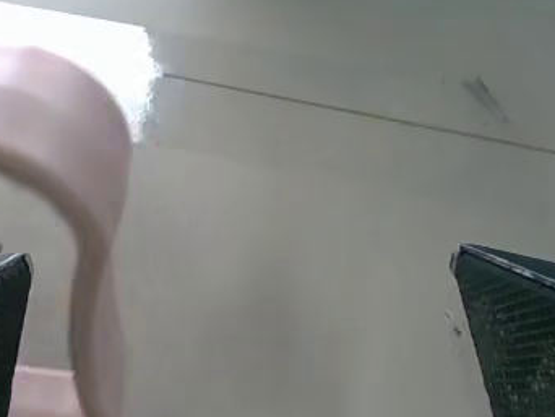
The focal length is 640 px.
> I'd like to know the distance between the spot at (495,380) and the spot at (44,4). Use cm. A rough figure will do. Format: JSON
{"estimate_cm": 20}
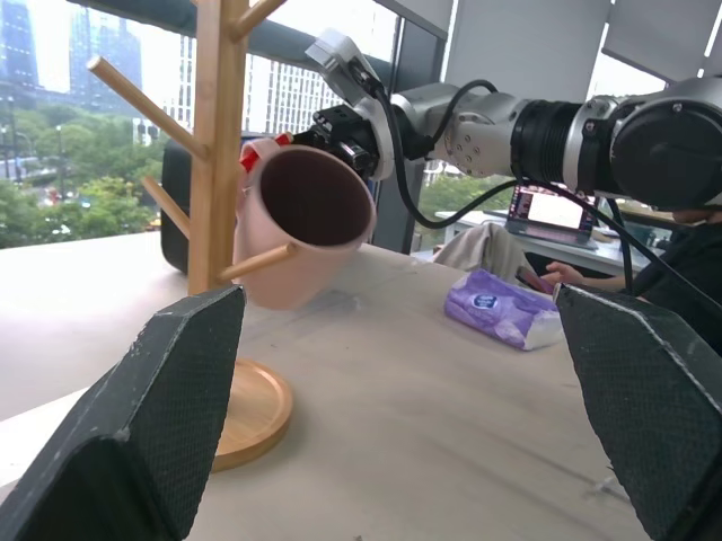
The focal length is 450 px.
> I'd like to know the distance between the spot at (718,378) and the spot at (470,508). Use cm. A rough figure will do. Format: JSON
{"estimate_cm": 24}
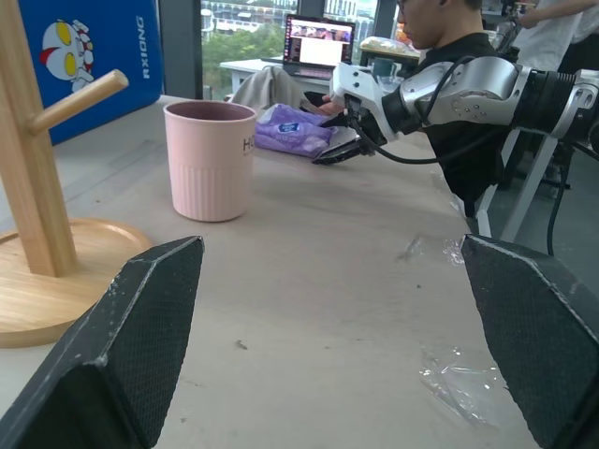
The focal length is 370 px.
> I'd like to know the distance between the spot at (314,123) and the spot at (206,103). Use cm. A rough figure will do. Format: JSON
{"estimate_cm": 18}
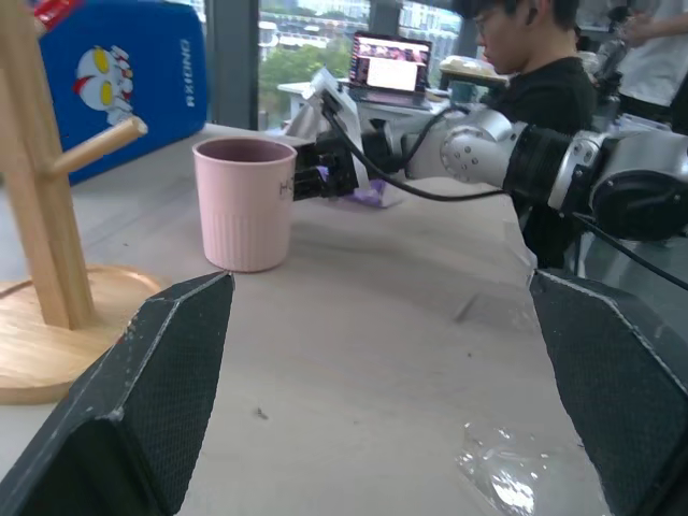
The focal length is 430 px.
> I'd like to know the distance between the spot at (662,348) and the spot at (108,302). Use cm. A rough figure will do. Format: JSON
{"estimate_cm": 30}
